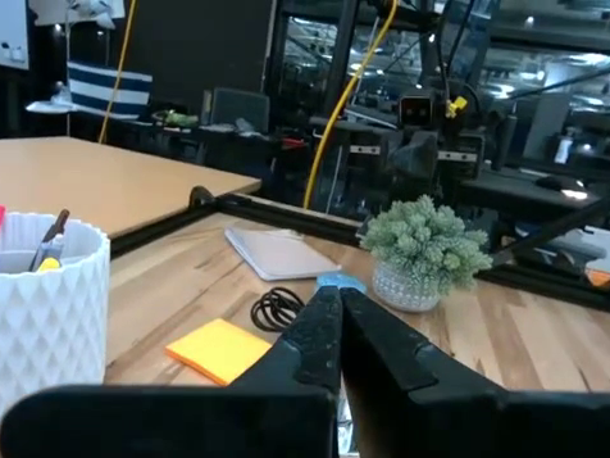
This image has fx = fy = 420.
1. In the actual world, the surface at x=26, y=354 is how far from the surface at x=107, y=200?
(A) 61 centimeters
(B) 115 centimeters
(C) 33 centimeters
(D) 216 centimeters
A
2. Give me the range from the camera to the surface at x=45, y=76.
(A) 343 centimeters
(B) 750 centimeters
A
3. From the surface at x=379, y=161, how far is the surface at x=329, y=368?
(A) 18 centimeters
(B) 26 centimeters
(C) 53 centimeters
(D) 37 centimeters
C
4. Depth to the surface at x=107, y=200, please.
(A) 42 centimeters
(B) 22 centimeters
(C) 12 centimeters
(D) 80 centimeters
D
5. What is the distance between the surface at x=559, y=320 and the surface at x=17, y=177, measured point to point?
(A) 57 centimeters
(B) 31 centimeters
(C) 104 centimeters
C
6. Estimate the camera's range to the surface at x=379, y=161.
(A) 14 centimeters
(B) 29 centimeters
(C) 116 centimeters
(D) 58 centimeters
D
